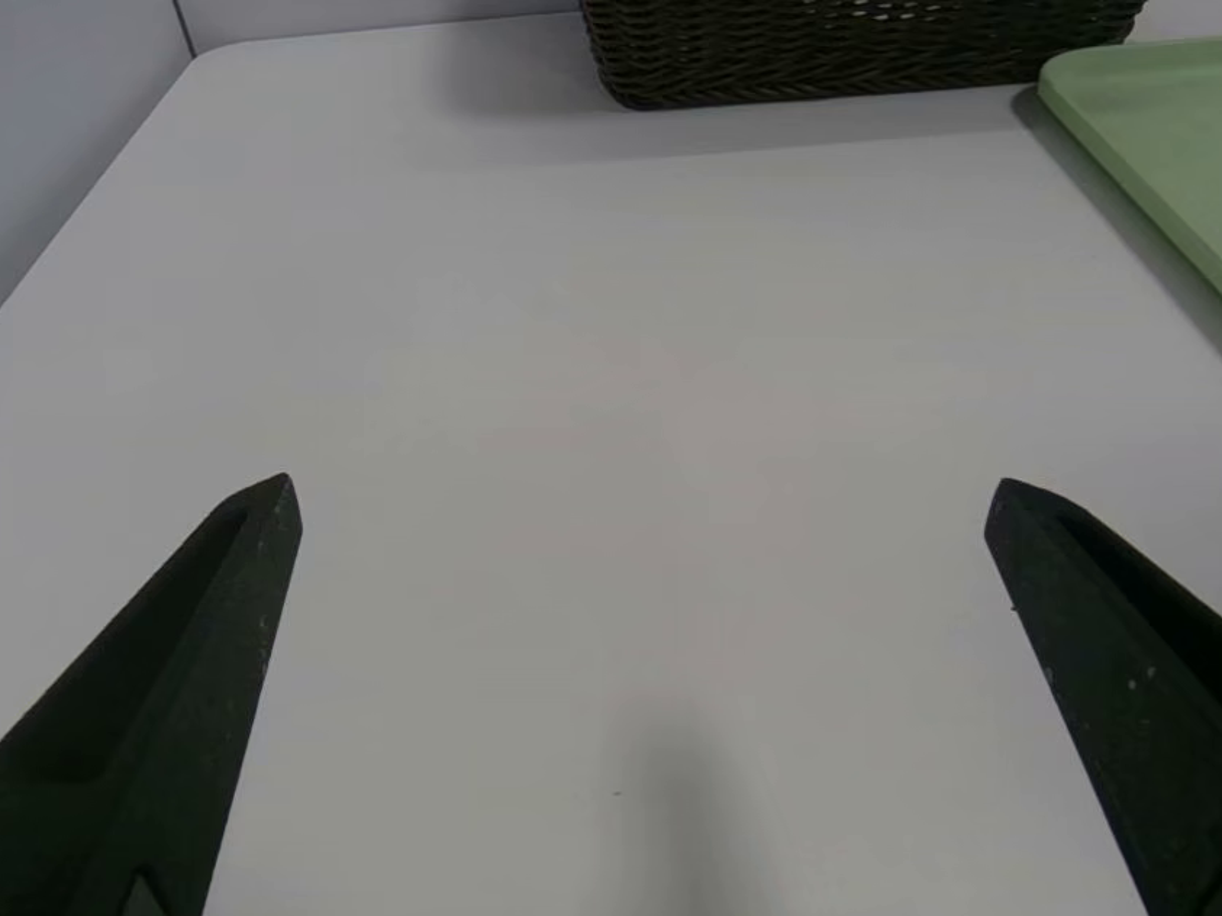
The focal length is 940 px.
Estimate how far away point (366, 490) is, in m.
0.27
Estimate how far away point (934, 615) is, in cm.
22.0
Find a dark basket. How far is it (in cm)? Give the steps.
Position in the image: (689, 52)
Edge pixels: (595, 54), (1056, 54)
Span in pixels = 1056 - 595 = 461 px
Physical span ≈ 20.8 cm
Distance from the camera = focal length * physical span / span in pixels = 940 * 20.8 / 461 = 42.4 cm
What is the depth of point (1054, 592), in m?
0.10
